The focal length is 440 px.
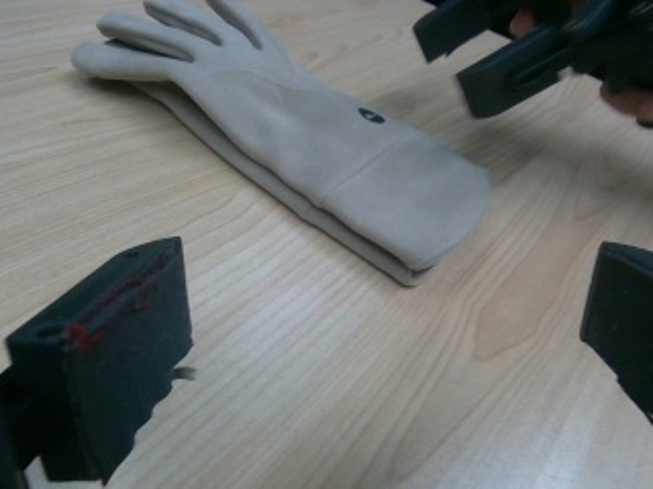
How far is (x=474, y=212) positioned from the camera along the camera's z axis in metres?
0.20

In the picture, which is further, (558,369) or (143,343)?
(558,369)

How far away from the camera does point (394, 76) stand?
335 mm

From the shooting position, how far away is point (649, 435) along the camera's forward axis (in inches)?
6.19

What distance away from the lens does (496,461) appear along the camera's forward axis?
0.14 m

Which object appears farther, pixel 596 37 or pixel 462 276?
pixel 462 276

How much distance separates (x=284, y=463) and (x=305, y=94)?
0.561 ft

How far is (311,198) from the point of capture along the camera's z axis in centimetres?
20.5

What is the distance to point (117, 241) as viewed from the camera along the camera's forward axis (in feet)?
0.59

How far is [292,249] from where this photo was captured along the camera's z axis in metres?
0.19

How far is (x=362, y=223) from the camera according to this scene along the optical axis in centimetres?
19.2

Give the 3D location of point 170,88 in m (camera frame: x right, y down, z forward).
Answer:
(-0.087, -0.087, 0.249)

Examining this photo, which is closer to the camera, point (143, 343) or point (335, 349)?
point (143, 343)

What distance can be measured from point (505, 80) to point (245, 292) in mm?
134

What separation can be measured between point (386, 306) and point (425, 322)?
0.02 meters

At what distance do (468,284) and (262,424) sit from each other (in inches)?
4.28

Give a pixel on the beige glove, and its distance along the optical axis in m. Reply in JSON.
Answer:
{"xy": [321, 143], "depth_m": 0.214}

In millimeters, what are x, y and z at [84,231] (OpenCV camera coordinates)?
(-98, -5, 182)
